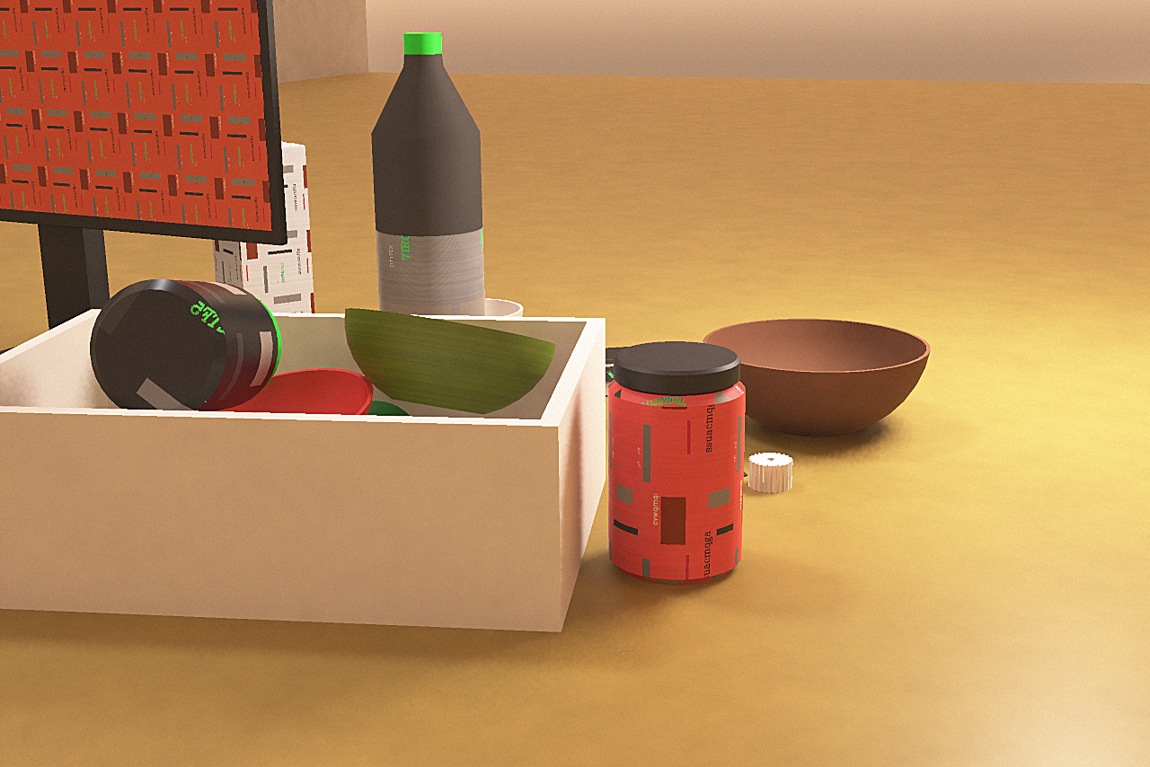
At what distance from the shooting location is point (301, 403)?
0.98 m

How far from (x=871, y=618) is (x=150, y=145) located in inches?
29.37

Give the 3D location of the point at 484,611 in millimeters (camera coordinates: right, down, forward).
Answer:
(-50, 127, 811)

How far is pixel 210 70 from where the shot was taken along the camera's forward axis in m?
1.18

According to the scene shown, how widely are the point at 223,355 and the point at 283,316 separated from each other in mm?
197

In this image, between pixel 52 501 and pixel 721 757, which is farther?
pixel 52 501

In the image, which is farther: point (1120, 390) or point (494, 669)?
point (1120, 390)

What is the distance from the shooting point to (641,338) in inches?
58.05

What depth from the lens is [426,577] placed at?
0.81 meters

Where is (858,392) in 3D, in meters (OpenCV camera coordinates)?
(0.214, 0.006, 1.094)

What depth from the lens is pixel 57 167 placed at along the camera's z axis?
1.28 metres

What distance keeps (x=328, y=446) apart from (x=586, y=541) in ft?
0.68

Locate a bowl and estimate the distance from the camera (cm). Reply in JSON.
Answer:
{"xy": [823, 392], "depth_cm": 109.2}

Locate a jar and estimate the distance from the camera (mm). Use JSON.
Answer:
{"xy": [183, 346], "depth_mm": 845}

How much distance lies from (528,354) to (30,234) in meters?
1.45

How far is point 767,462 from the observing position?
40.42 inches

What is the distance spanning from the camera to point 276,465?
31.58 inches

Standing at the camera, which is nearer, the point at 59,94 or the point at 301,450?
the point at 301,450

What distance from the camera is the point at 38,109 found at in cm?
127.8
